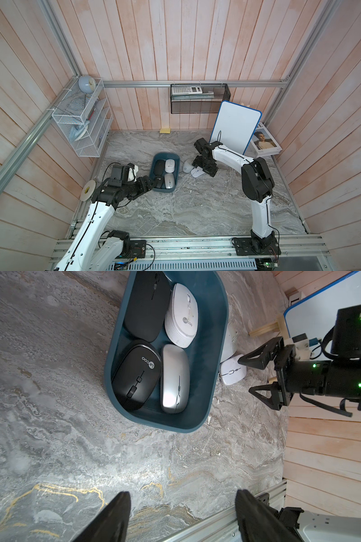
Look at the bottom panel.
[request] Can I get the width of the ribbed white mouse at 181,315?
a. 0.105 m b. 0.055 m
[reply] b
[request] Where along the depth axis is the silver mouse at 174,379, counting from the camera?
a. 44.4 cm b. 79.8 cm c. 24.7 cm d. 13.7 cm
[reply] c
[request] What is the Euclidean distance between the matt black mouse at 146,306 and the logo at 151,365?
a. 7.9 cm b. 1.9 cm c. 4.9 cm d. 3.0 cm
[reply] a
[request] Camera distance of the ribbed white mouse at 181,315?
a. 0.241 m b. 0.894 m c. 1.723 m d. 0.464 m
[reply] a
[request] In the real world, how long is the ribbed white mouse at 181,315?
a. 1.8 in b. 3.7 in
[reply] b
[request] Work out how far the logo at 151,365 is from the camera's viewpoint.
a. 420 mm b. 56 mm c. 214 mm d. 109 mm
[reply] c
